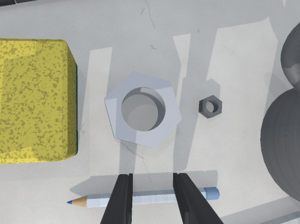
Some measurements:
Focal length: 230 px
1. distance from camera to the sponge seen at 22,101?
It's roughly 9.9 cm from the lens.
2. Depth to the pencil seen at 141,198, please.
About 13.1 cm.
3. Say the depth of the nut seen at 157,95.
Estimated at 13.1 cm.
